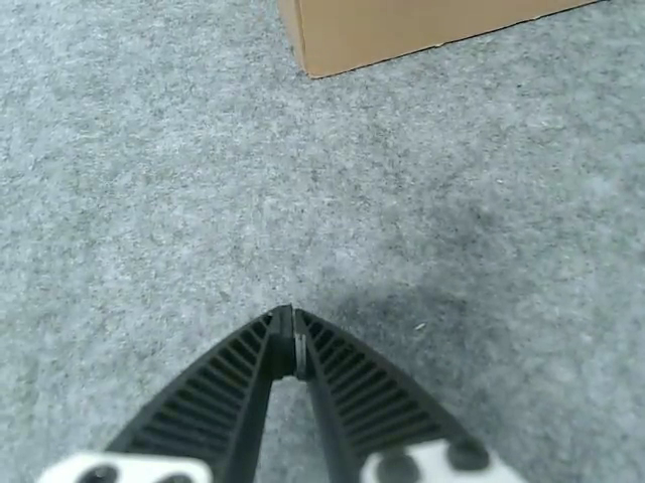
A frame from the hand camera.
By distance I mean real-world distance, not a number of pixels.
Can you estimate how far the point at <287, 259> is from the point at <398, 421>? about 10.6 cm
Can you estimate how far the point at <259, 108> is from the point at <145, 338>? about 11.6 cm
Can you estimate how far the point at <539, 344> is from the point at <47, 233>? about 20.0 cm
In terms of depth, which comes first from the camera: the point at <47, 233> or the point at <539, 344>? the point at <539, 344>
Determine the additional camera distance of the point at <259, 108> over the point at <287, 259>. about 3.5 cm
Give me the depth of the point at <398, 421>. about 8.4 cm
what depth is the point at <450, 451> at about 7.4 cm
What's the depth to the point at <145, 338>? about 17.3 cm
